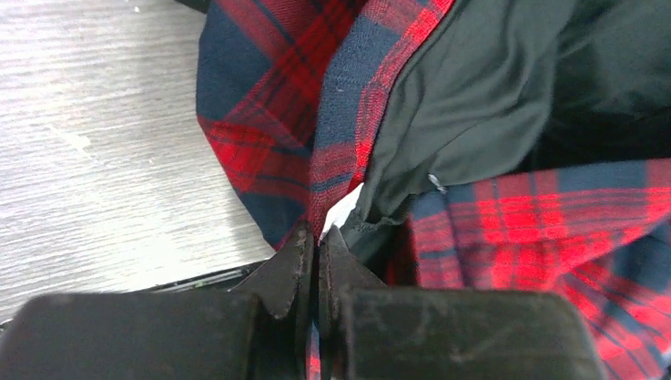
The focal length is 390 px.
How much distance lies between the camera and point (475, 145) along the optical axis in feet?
0.732

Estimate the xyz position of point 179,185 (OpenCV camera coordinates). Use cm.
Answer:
(-9.3, -0.3, 23.1)

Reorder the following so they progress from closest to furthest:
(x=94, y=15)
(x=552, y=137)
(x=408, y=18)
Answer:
(x=408, y=18) → (x=94, y=15) → (x=552, y=137)

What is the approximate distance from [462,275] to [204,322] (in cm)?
21.5

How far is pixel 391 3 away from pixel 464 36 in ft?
0.241

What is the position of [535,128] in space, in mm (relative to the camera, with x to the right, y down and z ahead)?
(115, -35, 228)

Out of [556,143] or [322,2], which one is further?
[556,143]

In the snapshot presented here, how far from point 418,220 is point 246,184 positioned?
9.8 centimetres

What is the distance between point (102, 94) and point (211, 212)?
3.53 inches

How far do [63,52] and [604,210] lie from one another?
0.296 meters

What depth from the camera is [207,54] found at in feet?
0.581

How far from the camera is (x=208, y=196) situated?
23.9 cm

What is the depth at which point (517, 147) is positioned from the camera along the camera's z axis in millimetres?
228

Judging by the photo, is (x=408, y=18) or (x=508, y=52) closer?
(x=408, y=18)

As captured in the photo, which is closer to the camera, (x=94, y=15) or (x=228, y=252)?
(x=94, y=15)

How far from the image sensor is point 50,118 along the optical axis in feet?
0.640

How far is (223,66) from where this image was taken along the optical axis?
0.582ft

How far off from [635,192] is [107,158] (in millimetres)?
289

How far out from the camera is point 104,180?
0.215 m

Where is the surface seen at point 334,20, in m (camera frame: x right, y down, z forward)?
(-0.001, -0.076, 0.176)

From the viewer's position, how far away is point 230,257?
259 mm

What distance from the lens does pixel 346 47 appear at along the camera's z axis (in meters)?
0.135

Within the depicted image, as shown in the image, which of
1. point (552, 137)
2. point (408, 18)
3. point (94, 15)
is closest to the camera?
point (408, 18)
